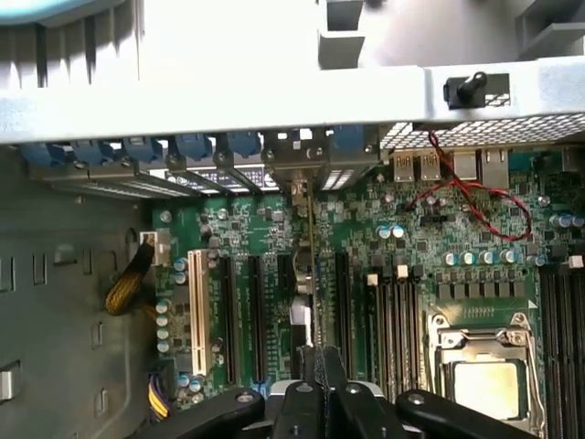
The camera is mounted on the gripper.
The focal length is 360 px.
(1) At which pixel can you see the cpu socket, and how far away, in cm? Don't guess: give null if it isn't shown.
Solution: column 485, row 365, 24.7 cm
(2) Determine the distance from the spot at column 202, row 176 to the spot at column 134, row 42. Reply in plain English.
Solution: The distance of the spot at column 202, row 176 from the spot at column 134, row 42 is about 18.1 cm.
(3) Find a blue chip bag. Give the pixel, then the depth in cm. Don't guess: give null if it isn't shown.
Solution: null
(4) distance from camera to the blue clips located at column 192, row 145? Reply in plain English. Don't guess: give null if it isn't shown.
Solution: The estimated depth of the blue clips located at column 192, row 145 from the camera is 14.0 cm.
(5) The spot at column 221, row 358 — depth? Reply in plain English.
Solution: From the look of it, the spot at column 221, row 358 is 25.9 cm from the camera.
